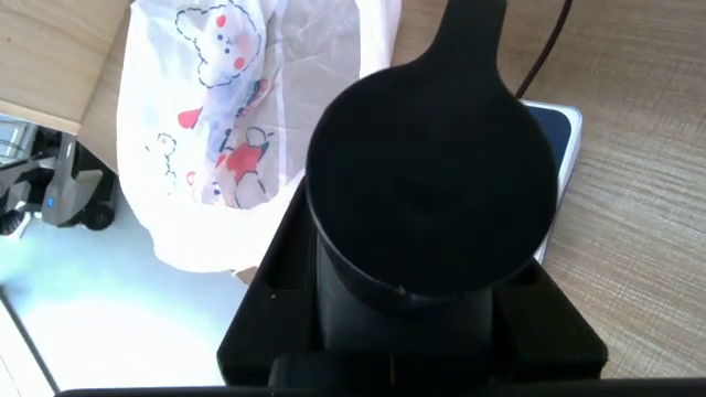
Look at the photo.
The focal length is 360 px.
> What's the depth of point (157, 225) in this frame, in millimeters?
about 272 millimeters
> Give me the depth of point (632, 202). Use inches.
about 8.5 inches
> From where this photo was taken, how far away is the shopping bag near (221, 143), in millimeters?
about 377 millimeters
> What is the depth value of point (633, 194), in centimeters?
about 21.6 centimeters
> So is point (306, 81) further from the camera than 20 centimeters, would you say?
yes
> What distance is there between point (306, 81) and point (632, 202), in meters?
about 0.283 meters
